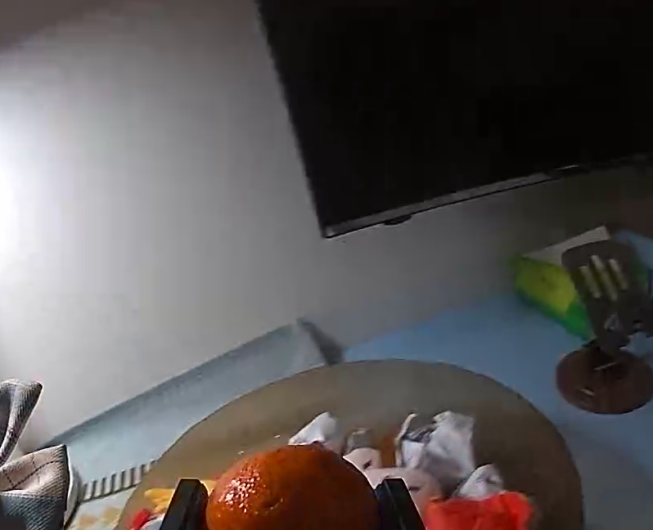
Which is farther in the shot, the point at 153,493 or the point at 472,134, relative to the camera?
the point at 472,134

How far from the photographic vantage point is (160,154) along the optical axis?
43.9 cm

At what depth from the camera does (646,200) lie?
0.610 meters

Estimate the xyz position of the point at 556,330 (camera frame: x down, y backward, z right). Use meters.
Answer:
(0.059, -0.487, 0.241)

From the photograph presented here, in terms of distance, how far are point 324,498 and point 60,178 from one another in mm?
422

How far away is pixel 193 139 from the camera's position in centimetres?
44.3

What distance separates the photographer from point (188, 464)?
321 millimetres

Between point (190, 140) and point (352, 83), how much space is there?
0.164m

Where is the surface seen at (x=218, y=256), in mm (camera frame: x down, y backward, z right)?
(-9, -478, -103)

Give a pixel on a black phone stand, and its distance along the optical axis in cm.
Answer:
(608, 308), 36.0 cm

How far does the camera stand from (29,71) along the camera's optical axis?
1.246 ft

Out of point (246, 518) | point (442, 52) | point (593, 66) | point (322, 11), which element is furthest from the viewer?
point (593, 66)

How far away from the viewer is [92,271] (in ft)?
1.463

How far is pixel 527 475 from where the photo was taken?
242 mm

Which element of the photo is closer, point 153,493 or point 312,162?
point 153,493

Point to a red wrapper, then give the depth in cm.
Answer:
(477, 521), 21.6 cm

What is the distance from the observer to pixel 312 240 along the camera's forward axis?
500mm

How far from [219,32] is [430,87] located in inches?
7.66

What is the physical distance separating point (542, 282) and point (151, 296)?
40.0 centimetres

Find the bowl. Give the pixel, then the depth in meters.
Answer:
(551, 439), 0.251 meters
